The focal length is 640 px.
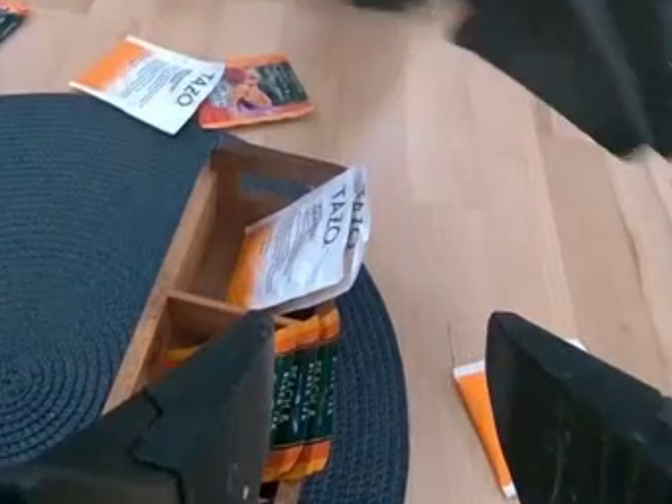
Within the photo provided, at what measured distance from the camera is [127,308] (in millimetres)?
323

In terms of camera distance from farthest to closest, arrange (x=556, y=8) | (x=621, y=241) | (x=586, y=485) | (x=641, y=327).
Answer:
(x=621, y=241)
(x=641, y=327)
(x=556, y=8)
(x=586, y=485)

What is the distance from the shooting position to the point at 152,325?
0.267 metres

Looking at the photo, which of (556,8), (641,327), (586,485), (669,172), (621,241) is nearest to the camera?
(586,485)

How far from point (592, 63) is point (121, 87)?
300 mm

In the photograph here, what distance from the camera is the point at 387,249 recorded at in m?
0.375

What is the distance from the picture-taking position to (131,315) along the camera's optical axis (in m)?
0.320

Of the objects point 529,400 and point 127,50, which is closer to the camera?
point 529,400

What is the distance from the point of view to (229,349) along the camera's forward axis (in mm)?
88

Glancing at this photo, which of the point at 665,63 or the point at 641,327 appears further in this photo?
the point at 641,327

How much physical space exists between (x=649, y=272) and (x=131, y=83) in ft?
1.147

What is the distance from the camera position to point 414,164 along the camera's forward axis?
0.420 meters

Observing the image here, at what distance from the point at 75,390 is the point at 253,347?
0.237 meters

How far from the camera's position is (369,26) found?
19.85 inches

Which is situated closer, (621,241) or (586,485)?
(586,485)

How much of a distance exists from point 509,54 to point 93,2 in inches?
13.84

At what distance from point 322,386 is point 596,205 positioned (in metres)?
0.263

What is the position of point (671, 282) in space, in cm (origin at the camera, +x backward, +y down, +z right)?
(-39.5, 1.9, 20.5)

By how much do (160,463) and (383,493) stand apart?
0.817 ft

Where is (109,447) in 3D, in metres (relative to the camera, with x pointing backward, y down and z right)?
(-0.062, 0.019, -0.022)

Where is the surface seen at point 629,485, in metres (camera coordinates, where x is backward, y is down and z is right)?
(-0.067, 0.024, 0.030)

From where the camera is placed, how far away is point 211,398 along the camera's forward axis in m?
0.073

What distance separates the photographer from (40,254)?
0.331 meters
